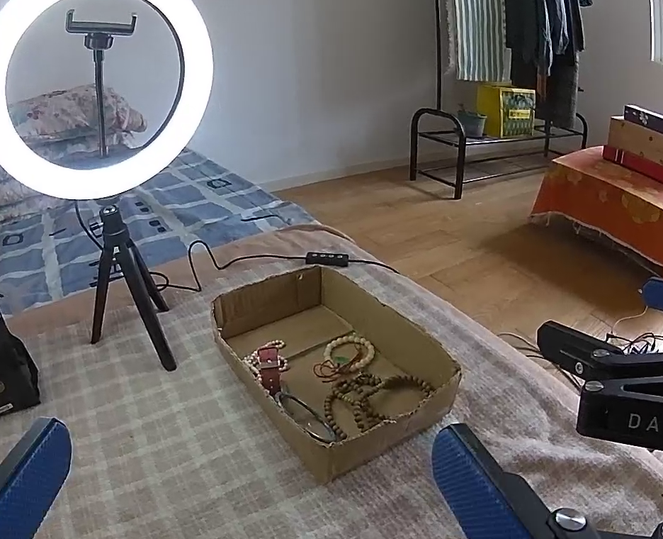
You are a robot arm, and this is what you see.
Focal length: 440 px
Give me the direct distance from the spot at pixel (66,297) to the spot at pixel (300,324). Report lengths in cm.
39.3 cm
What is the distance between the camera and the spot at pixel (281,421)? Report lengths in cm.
37.1 cm
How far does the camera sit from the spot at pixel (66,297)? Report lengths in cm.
61.6 cm
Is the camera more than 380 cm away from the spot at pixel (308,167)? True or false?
false
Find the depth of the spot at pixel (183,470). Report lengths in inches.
14.1 in
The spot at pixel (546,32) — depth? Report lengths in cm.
182.8 cm
